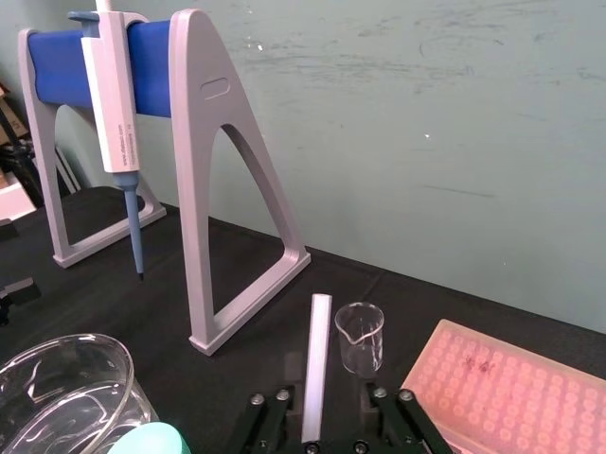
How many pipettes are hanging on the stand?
Just one
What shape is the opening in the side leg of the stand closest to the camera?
Roughly triangular
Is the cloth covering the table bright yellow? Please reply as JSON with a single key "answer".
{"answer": "no"}
From the camera, how far is pixel (184, 106)? (Unit: millimetres) A rough figure will do. Answer in a sentence.
Seen from the camera, pixel (184, 106) lies at a depth of 266 millimeters.
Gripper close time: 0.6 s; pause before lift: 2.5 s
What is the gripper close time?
0.6 s
Tell me the distance between the camera and pixel (121, 55). (Unit: millimetres) A rough figure will do. Tell me briefly.
The distance between the lens and pixel (121, 55) is 284 millimeters.
The pink box seen at (502, 390) — depth? (Unit: millimetres) A rough figure will do. Answer in a sentence.
In camera coordinates, the pink box seen at (502, 390) has a depth of 234 millimeters.
